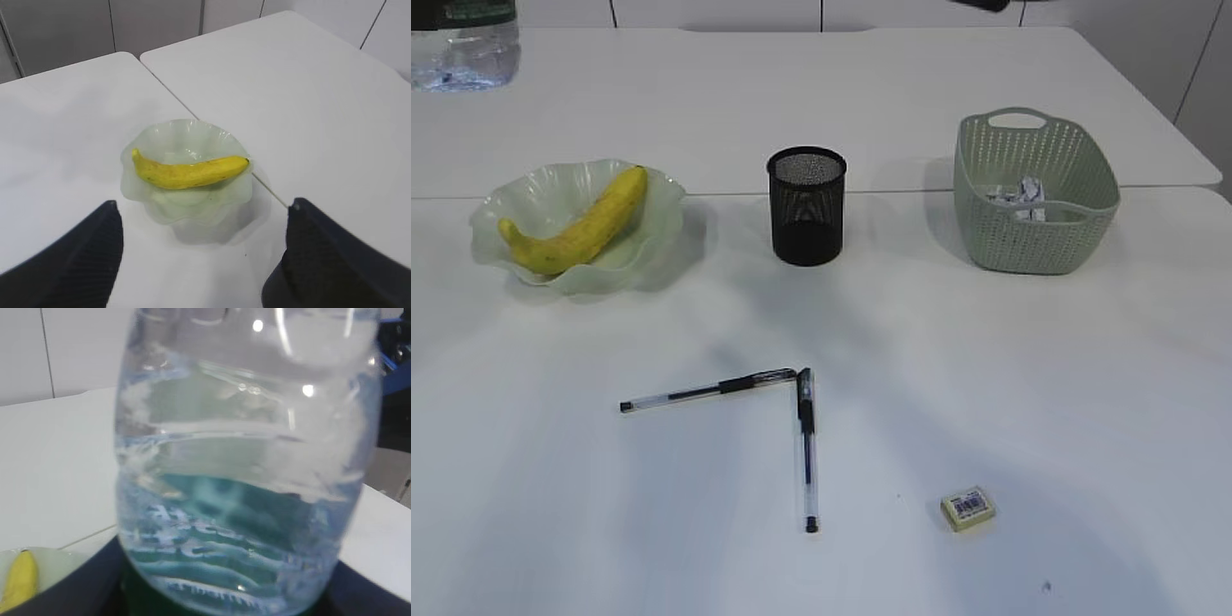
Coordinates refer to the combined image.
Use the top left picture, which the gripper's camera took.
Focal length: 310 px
> For the tool to point directly at the plate near (193,208), does it move up or down in the camera picture?
down
> You're trying to reach the plate near (193,208). Move left or right?
left
> Fingertips: closer than 64 centimetres to the banana near (190,169)? (Y/N)
Y
> how far do I still have to push forward to be even with the plate near (193,208)
(Unit: cm) Number only.
30.3
